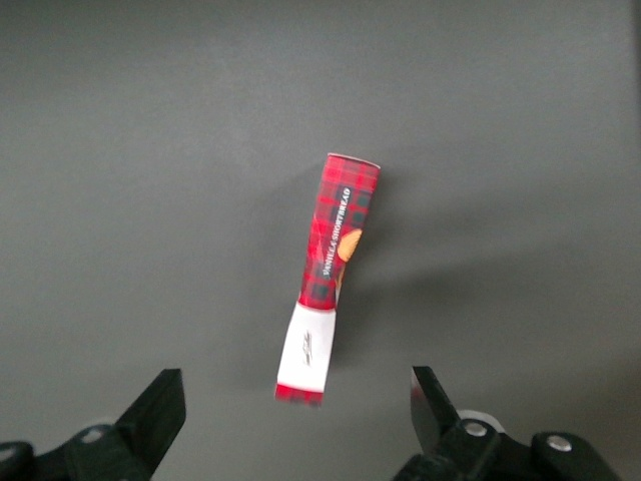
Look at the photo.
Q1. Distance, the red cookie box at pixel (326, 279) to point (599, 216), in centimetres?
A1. 29.8

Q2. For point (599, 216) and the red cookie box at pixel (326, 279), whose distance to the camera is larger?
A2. point (599, 216)

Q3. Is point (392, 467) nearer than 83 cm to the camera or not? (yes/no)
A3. Yes.

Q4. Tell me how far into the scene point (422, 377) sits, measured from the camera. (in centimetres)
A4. 13.4

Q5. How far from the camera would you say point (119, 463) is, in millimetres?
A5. 87

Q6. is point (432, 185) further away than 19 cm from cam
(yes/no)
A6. Yes.

